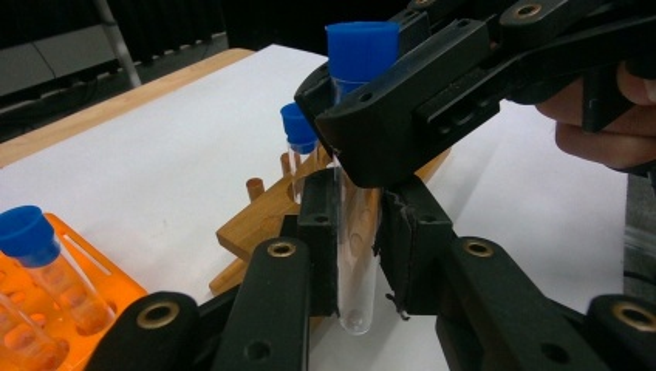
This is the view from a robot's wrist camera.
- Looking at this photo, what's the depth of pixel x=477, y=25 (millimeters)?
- Approx. 73 mm.
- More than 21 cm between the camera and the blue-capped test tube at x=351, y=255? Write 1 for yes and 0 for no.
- 0
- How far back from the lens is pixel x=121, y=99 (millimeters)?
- Approx. 476 mm.
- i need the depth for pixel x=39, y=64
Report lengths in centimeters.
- Approx. 137.4 cm.
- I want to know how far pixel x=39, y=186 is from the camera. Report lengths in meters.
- Approx. 0.306 m.
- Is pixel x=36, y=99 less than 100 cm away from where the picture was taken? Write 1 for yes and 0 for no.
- 0
